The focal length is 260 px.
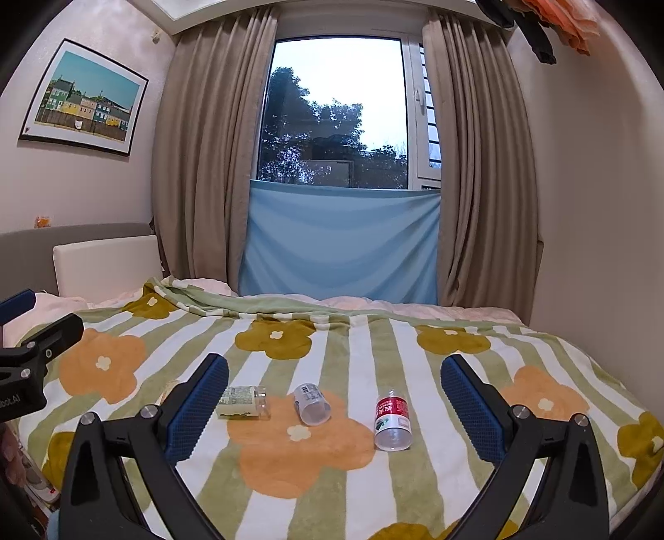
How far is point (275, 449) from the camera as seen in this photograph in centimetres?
36.1

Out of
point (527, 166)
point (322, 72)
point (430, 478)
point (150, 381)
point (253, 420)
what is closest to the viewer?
point (430, 478)

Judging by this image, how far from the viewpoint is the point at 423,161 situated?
121.5cm

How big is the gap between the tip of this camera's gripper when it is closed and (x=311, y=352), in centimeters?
60.2

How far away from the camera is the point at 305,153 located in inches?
49.57

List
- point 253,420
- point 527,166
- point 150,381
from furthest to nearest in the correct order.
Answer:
point 527,166
point 150,381
point 253,420

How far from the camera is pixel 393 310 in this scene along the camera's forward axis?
1058mm

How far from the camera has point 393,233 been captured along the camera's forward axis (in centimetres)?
130.4

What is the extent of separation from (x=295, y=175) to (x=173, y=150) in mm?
719

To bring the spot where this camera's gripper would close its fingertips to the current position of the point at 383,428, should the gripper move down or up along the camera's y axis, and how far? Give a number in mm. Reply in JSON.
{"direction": "down", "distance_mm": 199}

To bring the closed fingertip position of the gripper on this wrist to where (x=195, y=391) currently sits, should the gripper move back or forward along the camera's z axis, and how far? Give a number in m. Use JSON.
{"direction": "back", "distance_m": 0.052}

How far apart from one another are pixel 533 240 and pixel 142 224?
207.9cm

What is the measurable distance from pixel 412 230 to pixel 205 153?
1.143 metres

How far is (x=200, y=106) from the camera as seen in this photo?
3.249 ft

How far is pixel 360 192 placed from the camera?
1.272m

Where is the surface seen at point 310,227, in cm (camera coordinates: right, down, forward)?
(-11.2, -29.8, 130.4)

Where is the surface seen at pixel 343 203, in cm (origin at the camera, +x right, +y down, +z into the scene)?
(5.8, -42.0, 128.1)

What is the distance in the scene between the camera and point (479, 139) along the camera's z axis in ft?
3.090

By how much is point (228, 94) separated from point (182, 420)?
1.449m

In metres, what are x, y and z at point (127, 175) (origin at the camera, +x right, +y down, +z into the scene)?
(-1.088, -0.581, 0.936)

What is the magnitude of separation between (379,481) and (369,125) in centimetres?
150.1

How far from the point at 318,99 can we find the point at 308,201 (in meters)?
0.637

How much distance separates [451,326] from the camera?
2.847 ft

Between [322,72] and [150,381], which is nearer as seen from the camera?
[150,381]

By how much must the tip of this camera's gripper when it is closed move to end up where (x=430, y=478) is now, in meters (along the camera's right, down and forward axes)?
(0.152, 0.263, 0.160)

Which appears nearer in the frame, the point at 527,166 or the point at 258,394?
the point at 258,394

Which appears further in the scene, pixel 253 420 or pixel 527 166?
pixel 527 166
